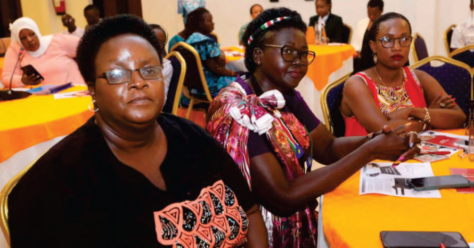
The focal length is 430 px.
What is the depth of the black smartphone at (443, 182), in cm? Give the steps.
Edge pixels: (407, 186), (473, 181)
Actual span across the line of sight ≈ 22.0 cm
Span in pixels = sqrt((473 - 407)^2 + (186 - 181)^2) = 66 px
Distance = focal length * actual span / span in pixels = 430 * 22.0 / 66 = 143.3 cm
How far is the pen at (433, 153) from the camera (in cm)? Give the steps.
Edge pixels: (419, 152), (451, 152)
Actual span across the line of sight ≈ 13.0 cm
Span in pixels = 451 - 419 = 32 px
Distance = focal length * actual span / span in pixels = 430 * 13.0 / 32 = 174.7 cm
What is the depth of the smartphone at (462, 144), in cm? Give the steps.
Edge pixels: (454, 143), (468, 144)
Actual span across the line of sight ≈ 6.0 cm
Span in pixels = sqrt((468 - 454)^2 + (144 - 143)^2) = 14 px
Distance = focal length * actual span / span in pixels = 430 * 6.0 / 14 = 184.3 cm
